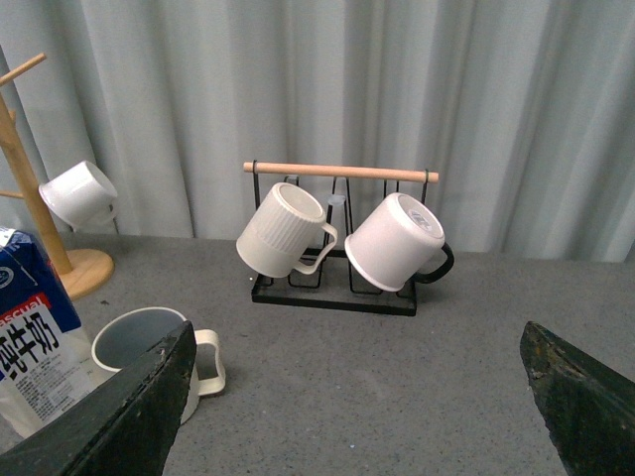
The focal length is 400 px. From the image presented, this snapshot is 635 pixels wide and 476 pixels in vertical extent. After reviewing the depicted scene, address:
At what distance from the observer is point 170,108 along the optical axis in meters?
0.603

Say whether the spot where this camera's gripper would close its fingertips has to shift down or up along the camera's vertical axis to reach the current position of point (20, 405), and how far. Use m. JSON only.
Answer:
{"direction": "down", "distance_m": 0.099}

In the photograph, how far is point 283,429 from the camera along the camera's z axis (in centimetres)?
38.4

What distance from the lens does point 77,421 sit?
0.065m

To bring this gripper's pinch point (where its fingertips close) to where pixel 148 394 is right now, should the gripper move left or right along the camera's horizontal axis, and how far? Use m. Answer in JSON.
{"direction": "left", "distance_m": 0.040}

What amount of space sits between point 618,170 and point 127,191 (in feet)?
2.597

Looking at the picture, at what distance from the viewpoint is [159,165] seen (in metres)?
0.633

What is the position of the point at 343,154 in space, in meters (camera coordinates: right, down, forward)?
(0.039, -0.136, 0.606)

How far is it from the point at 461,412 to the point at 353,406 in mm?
110

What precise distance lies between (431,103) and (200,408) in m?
0.497

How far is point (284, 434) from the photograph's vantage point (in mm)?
380

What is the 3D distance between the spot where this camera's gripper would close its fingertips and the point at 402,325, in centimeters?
43.4

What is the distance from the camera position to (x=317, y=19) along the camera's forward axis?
52.4cm

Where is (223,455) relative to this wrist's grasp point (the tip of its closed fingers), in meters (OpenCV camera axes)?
(-0.095, 0.174, 0.261)

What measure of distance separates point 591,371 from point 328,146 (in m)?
0.560

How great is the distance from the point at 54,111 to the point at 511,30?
0.665 metres

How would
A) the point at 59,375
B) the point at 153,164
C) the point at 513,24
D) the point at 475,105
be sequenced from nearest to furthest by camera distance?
the point at 59,375 → the point at 513,24 → the point at 475,105 → the point at 153,164

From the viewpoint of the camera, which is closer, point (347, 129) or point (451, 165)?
point (347, 129)

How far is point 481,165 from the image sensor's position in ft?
2.030

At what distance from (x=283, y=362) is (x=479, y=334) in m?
0.250

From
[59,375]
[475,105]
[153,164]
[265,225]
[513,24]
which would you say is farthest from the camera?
[153,164]

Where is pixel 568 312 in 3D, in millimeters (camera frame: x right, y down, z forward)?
(344, 97, 539)

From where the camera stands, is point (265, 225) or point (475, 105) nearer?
point (265, 225)

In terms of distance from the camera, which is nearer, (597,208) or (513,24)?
(513,24)

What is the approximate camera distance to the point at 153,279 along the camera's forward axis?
0.601 m

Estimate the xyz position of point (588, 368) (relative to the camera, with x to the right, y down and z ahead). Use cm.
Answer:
(5.4, 2.5, 7.8)

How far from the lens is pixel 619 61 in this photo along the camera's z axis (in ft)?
1.678
